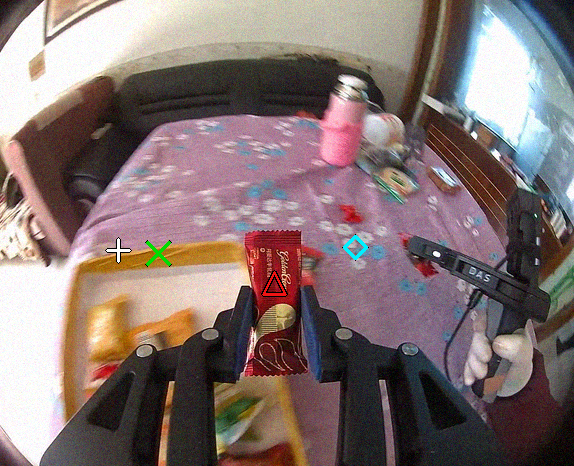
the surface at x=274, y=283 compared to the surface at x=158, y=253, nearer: the surface at x=274, y=283
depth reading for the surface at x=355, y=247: 302 millimeters
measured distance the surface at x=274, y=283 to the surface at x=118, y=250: 268 millimeters
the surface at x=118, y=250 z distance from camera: 260 millimeters
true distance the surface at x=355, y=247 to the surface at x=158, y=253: 259 millimeters
